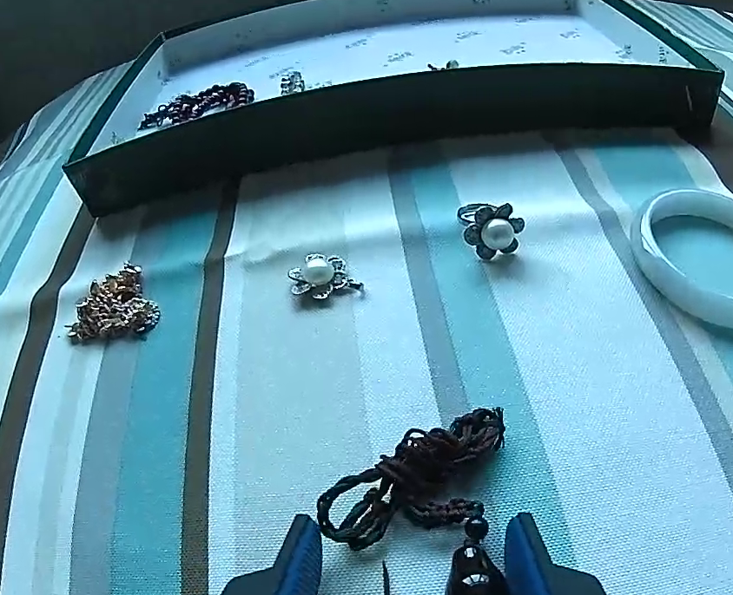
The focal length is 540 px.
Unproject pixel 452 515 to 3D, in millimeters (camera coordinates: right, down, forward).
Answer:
(21, 53, 122)

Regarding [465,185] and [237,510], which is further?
[465,185]

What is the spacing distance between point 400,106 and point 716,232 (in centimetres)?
14.6

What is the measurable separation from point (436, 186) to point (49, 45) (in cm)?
77.5

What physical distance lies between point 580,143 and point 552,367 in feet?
0.44

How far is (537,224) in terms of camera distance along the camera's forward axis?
19.6cm

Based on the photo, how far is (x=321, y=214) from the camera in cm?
21.8

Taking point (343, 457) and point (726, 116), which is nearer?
point (343, 457)

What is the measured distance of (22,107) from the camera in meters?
0.72

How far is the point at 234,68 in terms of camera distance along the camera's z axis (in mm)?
368

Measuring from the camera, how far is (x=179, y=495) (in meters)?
0.14

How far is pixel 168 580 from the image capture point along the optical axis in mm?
124

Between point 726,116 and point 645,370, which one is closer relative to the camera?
point 645,370

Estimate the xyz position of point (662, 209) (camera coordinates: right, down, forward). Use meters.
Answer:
(0.114, -0.039, 0.187)

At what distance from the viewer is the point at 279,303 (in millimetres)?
188

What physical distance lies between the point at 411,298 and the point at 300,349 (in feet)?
0.13

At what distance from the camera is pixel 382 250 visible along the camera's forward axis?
19.7 cm

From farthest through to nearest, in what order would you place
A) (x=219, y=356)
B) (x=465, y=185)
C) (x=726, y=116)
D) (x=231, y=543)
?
(x=726, y=116)
(x=465, y=185)
(x=219, y=356)
(x=231, y=543)

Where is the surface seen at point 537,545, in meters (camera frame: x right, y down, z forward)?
(0.034, 0.049, 0.094)

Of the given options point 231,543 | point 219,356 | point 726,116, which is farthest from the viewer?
point 726,116

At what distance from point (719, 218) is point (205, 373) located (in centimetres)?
20.8

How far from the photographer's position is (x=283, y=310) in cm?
18.5

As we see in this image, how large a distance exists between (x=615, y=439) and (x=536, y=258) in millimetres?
75
